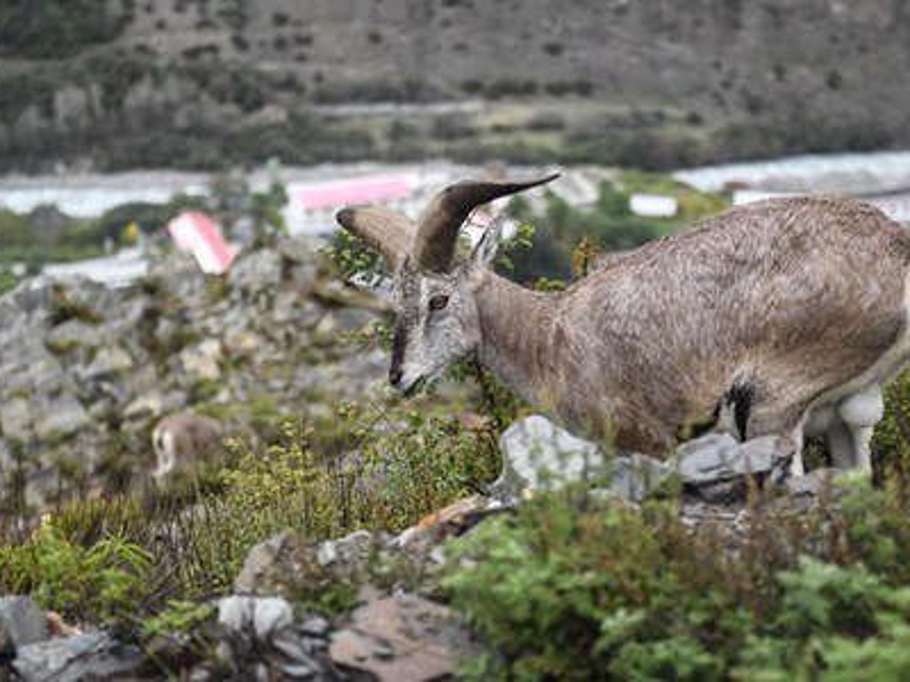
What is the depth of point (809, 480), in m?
8.031
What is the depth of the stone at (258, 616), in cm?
692.2
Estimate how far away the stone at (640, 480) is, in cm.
765.6
